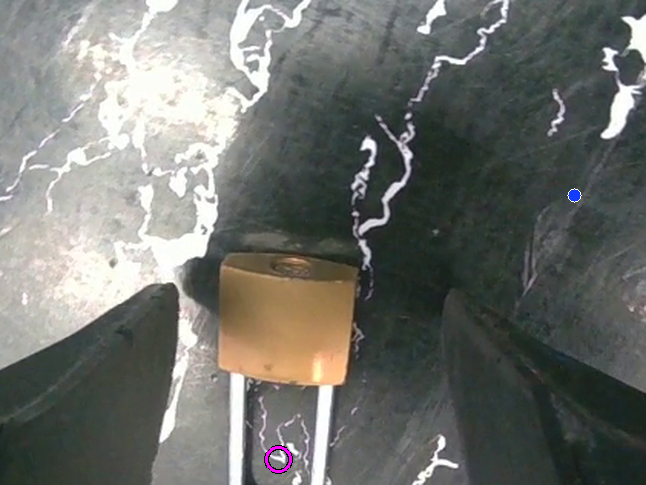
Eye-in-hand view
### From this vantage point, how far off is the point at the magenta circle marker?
Approximately 170 mm.

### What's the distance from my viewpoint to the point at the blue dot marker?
Approximately 142 mm.

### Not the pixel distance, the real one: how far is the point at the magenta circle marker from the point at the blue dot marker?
Approximately 96 mm.

